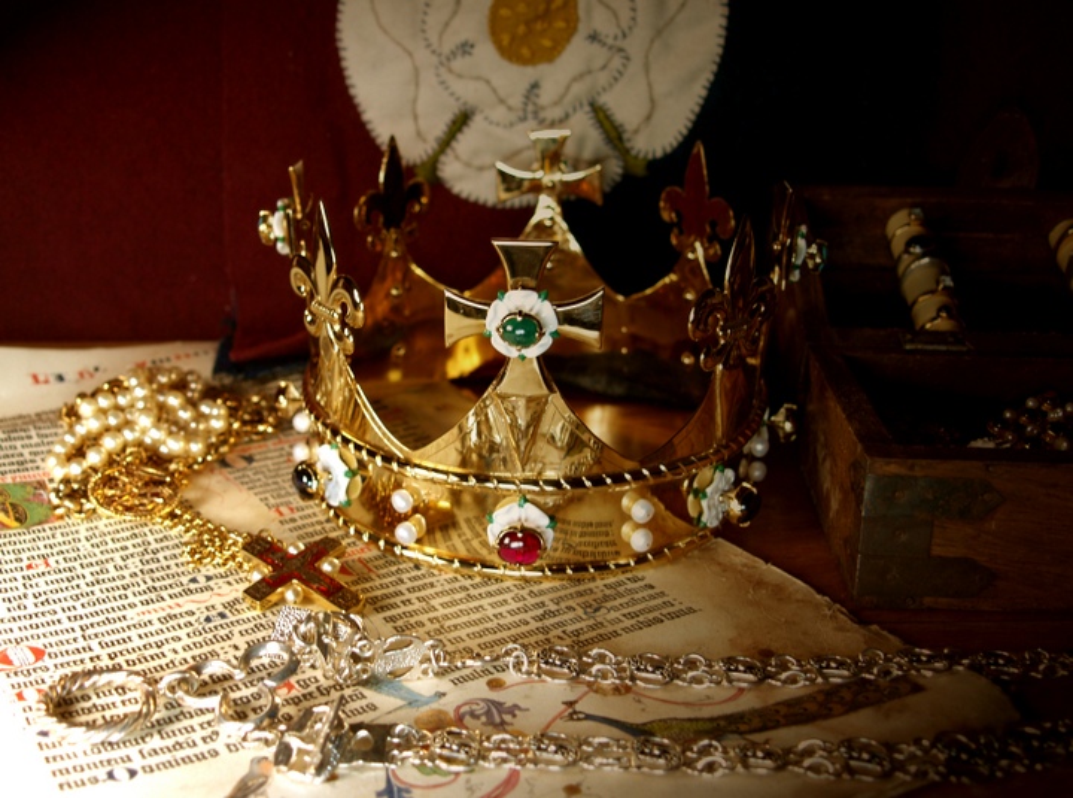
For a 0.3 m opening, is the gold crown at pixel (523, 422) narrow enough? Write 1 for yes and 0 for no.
1
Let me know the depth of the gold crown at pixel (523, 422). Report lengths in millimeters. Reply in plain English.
From the lens, the gold crown at pixel (523, 422) is about 623 mm away.
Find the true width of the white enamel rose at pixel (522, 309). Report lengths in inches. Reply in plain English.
Measured across, the white enamel rose at pixel (522, 309) comes to 1.1 in.
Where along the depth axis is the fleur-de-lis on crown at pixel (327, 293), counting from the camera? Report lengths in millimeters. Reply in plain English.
From the lens, the fleur-de-lis on crown at pixel (327, 293) is about 645 mm away.
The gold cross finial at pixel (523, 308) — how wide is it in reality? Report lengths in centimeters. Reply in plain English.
The physical width of the gold cross finial at pixel (523, 308) comes out to 6.0 cm.
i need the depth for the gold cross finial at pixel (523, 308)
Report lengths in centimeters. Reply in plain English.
The estimated depth of the gold cross finial at pixel (523, 308) from the camera is 60.0 cm.
